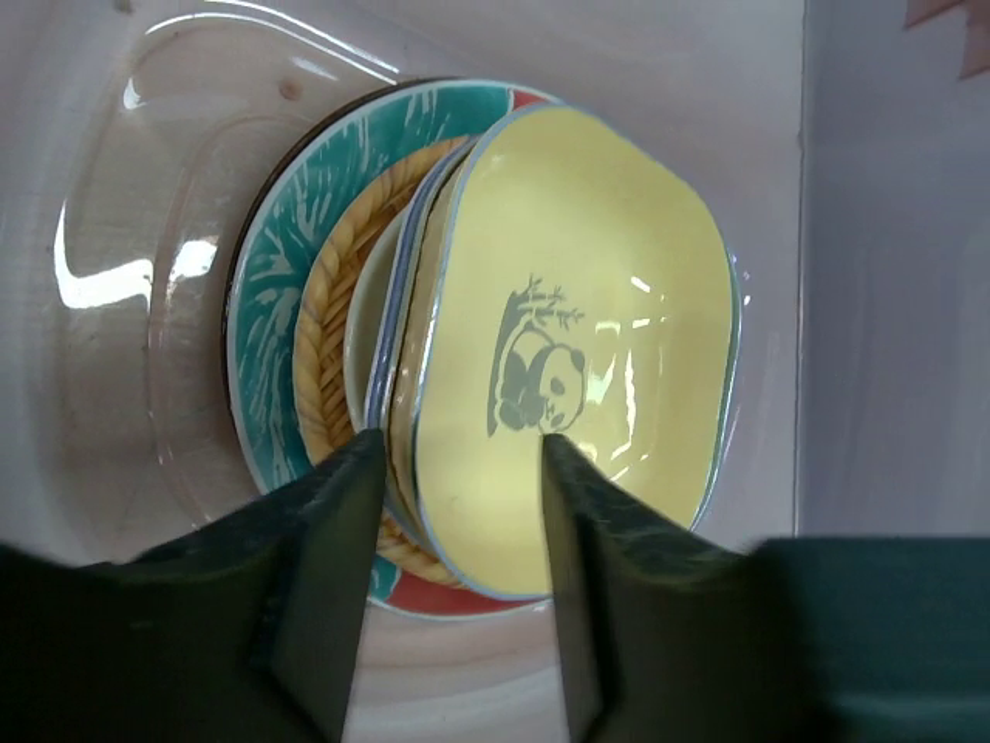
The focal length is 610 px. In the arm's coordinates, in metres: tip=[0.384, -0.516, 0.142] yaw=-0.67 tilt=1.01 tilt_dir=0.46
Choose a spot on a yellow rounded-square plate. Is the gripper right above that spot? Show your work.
Yellow rounded-square plate: at (579, 293)
Where the gripper would land: (425, 438)
Gap right in the picture ≈ 0.072 m
Gap up in the picture ≈ 0.047 m
Picture right, in the arm's axes = (cos(yaw), sin(yaw)) = (cos(-0.67), sin(-0.67)) = (0.784, -0.621)
Picture up, in the arm's axes = (-sin(yaw), cos(yaw)) = (0.621, 0.784)
Move = gap right · picture right + gap up · picture up = 0.072 · (0.784, -0.621) + 0.047 · (0.621, 0.784) = (0.086, -0.008) m
New position = tip + move = (0.384, -0.516) + (0.086, -0.008) = (0.470, -0.524) m
Length of the move = √(0.086² + (-0.008)²) = 0.086 m
Lined up (within 0.02 m)? 0.086 ≥ 0.02, so no
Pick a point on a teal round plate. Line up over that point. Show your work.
Teal round plate: at (356, 146)
Where the gripper would land: (425, 438)
Gap right in the picture ≈ 0.003 m
Gap up in the picture ≈ 0.098 m
Picture right, in the arm's axes = (cos(yaw), sin(yaw)) = (cos(-0.67), sin(-0.67)) = (0.784, -0.621)
Picture up, in the arm's axes = (-sin(yaw), cos(yaw)) = (0.621, 0.784)
Move = gap right · picture right + gap up · picture up = 0.003 · (0.784, -0.621) + 0.098 · (0.621, 0.784) = (0.063, 0.075) m
New position = tip + move = (0.384, -0.516) + (0.063, 0.075) = (0.447, -0.441) m
Length of the move = √(0.063² + 0.075²) = 0.098 m
Lined up before the move (within 0.02 m)? 0.098 ≥ 0.02, so no
